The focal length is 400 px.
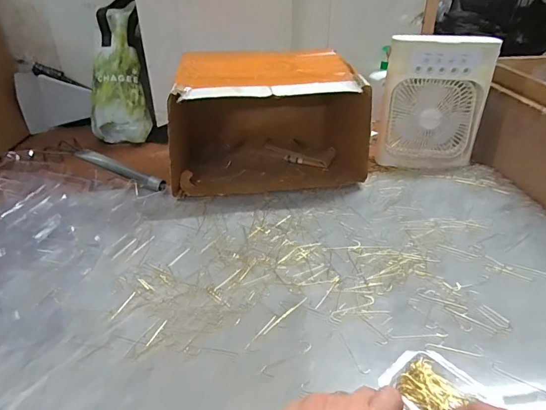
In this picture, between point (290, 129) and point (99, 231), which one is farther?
point (290, 129)

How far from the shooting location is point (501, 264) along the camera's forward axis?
1.858ft

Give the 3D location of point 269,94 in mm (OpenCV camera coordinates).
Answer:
(-6, -180, 647)

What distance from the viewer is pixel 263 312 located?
0.493m

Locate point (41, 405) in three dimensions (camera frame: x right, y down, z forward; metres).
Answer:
(-0.234, 0.202, 0.399)

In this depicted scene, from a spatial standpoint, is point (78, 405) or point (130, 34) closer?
point (78, 405)

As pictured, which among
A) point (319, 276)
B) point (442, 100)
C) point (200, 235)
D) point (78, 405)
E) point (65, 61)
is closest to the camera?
point (78, 405)

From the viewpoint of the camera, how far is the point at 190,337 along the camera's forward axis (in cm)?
46.3

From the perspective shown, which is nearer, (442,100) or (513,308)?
(513,308)

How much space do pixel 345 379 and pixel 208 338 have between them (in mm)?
159

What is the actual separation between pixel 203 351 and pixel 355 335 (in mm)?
176

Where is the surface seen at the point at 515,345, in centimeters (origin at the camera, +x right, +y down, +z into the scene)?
(27.0, 15.7, 44.7)

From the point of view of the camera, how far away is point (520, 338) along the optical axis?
0.456m

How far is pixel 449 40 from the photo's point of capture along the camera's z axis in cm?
72.5

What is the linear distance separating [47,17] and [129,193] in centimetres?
56.2

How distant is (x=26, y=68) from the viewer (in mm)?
1011

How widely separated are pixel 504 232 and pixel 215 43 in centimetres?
69.2

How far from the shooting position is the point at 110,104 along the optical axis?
91.1 cm

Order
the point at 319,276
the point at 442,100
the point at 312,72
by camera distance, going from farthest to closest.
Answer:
1. the point at 442,100
2. the point at 312,72
3. the point at 319,276

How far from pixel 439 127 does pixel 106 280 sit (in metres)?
0.700

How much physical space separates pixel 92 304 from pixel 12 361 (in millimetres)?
102

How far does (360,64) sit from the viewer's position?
1090 mm

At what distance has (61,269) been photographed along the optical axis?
0.569 metres
